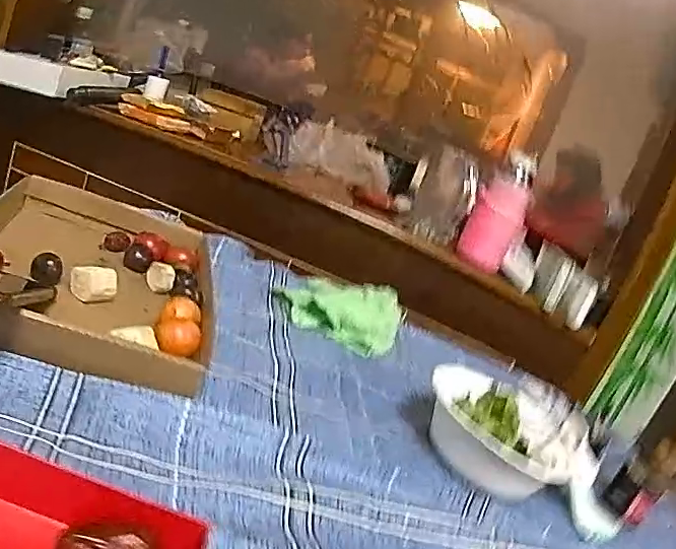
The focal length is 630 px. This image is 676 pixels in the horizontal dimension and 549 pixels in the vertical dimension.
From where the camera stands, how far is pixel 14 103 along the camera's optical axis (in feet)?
3.448

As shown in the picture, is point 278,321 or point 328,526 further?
point 278,321

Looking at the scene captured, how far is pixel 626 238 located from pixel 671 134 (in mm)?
215

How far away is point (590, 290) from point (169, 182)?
69.4 centimetres

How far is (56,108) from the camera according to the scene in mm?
1023

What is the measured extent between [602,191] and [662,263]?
0.200 m

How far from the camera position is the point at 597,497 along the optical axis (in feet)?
2.002

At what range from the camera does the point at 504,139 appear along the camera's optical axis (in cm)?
110.2

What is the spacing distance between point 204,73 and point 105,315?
846 millimetres

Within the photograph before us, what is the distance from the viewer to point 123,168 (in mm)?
1010

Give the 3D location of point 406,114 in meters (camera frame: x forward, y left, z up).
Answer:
(1.131, -0.135, 0.298)

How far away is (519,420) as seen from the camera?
0.561 m

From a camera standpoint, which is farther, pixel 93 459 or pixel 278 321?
pixel 278 321

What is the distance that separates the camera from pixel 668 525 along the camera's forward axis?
24.61 inches

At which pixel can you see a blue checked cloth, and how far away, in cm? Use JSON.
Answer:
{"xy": [388, 525], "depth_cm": 38.5}

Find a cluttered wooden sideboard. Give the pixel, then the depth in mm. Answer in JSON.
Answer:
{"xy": [284, 203], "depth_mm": 973}

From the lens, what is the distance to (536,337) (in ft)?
3.214

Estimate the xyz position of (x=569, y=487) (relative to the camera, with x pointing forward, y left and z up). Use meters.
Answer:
(0.530, -0.224, -0.180)

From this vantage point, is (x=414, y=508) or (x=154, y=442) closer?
(x=154, y=442)
